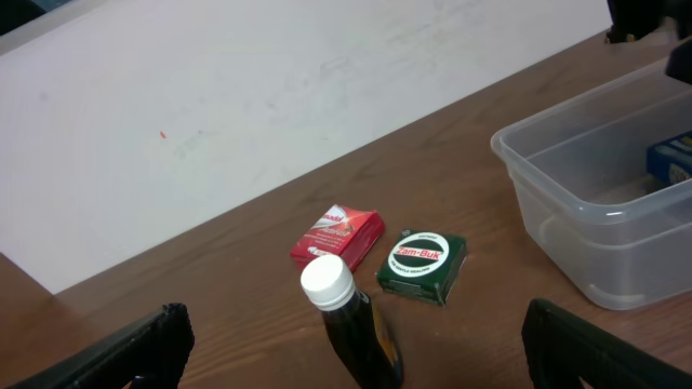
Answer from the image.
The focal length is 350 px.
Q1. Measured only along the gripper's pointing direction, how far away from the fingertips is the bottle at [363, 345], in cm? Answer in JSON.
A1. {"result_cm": 8.8}

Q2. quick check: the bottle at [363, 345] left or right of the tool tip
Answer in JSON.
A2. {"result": "right"}

